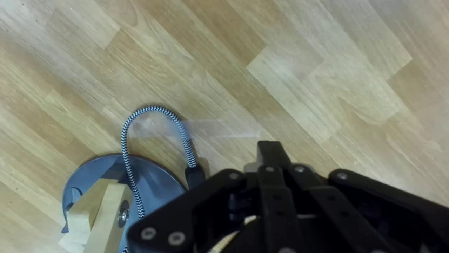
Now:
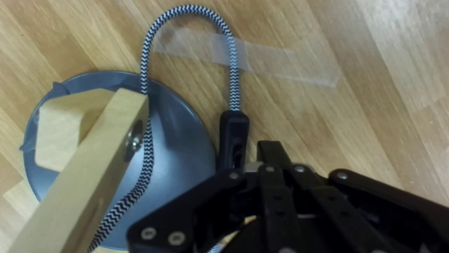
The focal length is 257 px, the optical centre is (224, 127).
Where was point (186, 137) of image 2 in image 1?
[165, 188]
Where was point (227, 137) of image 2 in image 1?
[190, 186]
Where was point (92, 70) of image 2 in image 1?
[94, 157]
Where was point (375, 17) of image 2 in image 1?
[274, 86]
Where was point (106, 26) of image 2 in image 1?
[96, 128]
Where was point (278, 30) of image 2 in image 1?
[209, 108]
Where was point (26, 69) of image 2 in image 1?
[53, 163]
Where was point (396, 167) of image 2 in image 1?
hidden
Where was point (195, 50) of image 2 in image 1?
[157, 131]
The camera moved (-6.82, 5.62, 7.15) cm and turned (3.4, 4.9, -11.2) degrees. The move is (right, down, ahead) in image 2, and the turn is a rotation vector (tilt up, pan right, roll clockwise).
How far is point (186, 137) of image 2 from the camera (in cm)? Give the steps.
Same point in image 1: (165, 188)
Lens distortion: small
With the camera's turn undone = (165, 188) rotated by (-3.4, -4.9, 11.2) degrees = (128, 191)
Parallax in x = 128 - 186 = -58 px
Pixels from centre = 128 - 224 = -96 px
Depth = (focal length * move right - pixels from centre * move ahead) / parallax = (257 * (-6.82) - (-96) * 7.15) / (-58) = (-1752.74 - (-686.4)) / (-58) = -1066.34 / (-58) = 18.4 cm
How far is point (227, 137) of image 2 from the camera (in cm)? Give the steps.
Same point in image 1: (190, 186)
Lens distortion: small
With the camera's turn undone = (190, 186) rotated by (-3.4, -4.9, 11.2) degrees = (154, 193)
Parallax in x = 154 - 227 = -73 px
Pixels from centre = 154 - 224 = -70 px
Depth = (focal length * move right - pixels from centre * move ahead) / parallax = (257 * (-6.82) - (-70) * 7.15) / (-73) = (-1752.74 - (-500.5)) / (-73) = -1252.24 / (-73) = 17.2 cm
